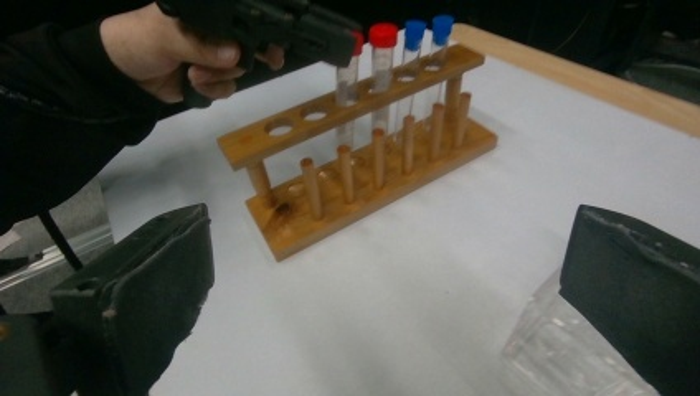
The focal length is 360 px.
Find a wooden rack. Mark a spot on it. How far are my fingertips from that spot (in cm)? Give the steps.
Where the fingertips would meet: at (377, 218), depth ~ 11.2 cm
Wooden rack: at (302, 210), depth ~ 30.2 cm
Ahead = object depth - fingertip depth = 30.2 - 11.2 = 19.0 cm
Right of the fingertips ~ -4.8 cm
Down from the fingertips ~ 0.4 cm
Straight-line distance = sqrt(ahead**2 + right**2 + down**2) = sqrt(19.0**2 + (-4.8)**2 + 0.4**2) = 19.6 cm
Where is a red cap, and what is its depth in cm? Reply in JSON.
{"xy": [382, 30], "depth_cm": 25.8}
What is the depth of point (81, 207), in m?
1.308
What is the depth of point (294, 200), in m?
0.311
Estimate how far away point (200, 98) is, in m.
0.291
